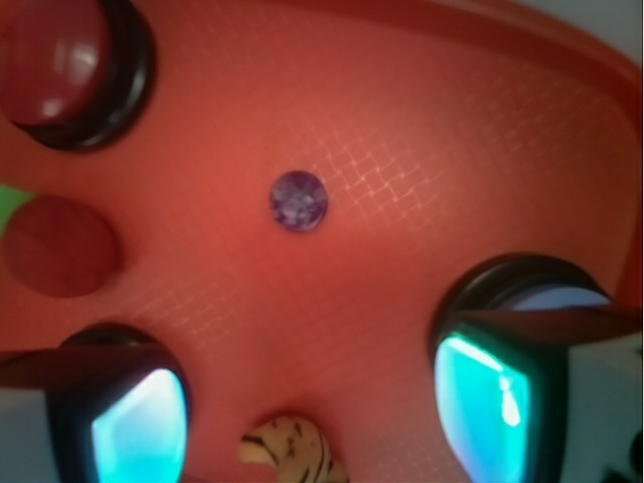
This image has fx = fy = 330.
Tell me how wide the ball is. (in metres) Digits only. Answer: 0.024
